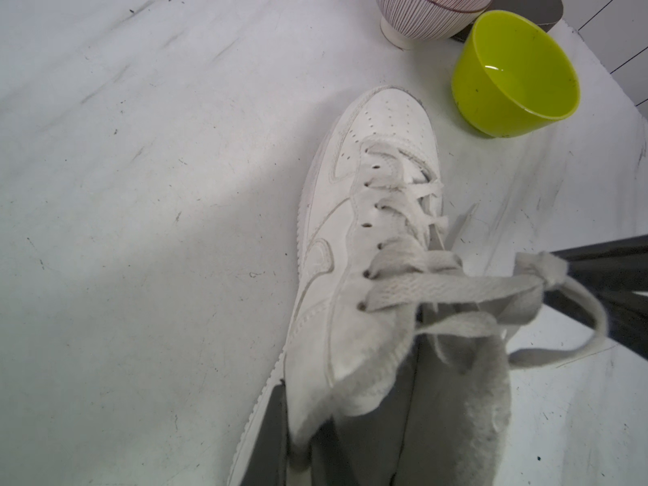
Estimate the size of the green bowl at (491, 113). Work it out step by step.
Real size: about 10.6 cm
Edge pixels: (460, 56), (576, 108)
Apparent size = sqrt((576 - 460)^2 + (108 - 56)^2) = 127 px
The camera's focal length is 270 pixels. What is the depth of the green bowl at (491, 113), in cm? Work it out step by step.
Distance = focal length * real size / apparent size = 270 * 10.6 / 127 = 22.5 cm
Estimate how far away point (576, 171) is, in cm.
28.8
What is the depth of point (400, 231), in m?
0.103
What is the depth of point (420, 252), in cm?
8.8
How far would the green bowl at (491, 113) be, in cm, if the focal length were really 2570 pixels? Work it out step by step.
Distance = focal length * real size / apparent size = 2570 * 10.6 / 127 = 214.5 cm
